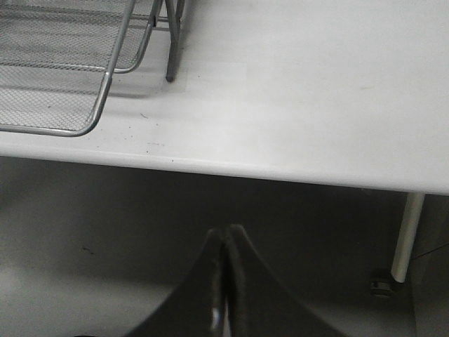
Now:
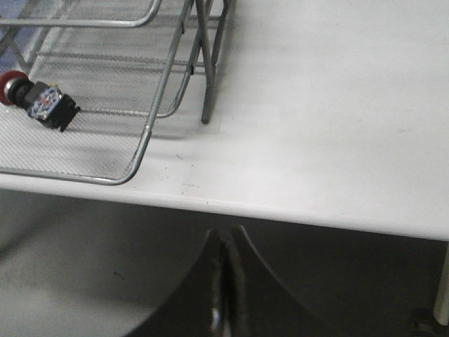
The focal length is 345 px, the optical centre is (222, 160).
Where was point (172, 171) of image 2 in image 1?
[136, 130]
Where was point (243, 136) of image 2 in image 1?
[209, 94]
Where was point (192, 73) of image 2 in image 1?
[155, 25]
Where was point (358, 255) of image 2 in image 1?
[323, 218]
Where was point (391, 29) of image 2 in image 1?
out of view
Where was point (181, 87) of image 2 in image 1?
[143, 39]
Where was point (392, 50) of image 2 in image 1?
[357, 9]
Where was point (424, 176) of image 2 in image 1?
[382, 132]
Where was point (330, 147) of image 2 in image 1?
[294, 104]
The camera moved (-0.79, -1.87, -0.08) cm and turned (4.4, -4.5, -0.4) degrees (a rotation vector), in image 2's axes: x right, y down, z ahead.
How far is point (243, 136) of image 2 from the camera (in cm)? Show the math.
In image 1: (209, 94)
Lens distortion: small
With the camera's turn undone = (209, 94) rotated by (-4.4, 4.5, 0.4) degrees = (236, 121)
Parallax in y = 121 - 136 = -15 px
Pixels from centre = 121 - 160 = -39 px
Depth = (focal length * move down - pixels from centre * move ahead) / parallax = (345 * (-1.87) - (-39) * (-0.08)) / (-15) = (-645.15 - 3.12) / (-15) = -648.27 / (-15) = 43.2 cm
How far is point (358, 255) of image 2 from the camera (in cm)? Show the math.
In image 1: (323, 218)
Lens distortion: small
With the camera's turn undone = (323, 218) rotated by (-4.4, 4.5, 0.4) degrees = (355, 248)
Parallax in y = 248 - 255 = -7 px, too small to triangulate
Depth ~ 100.7 cm
